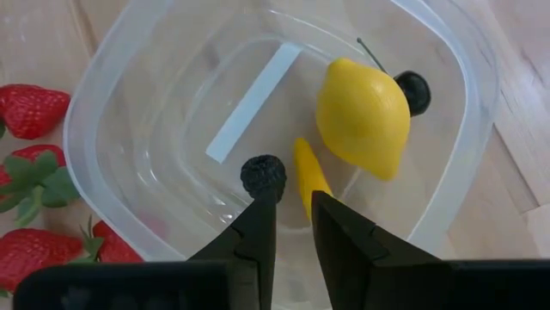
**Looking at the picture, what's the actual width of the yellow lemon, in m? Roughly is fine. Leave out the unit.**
0.05

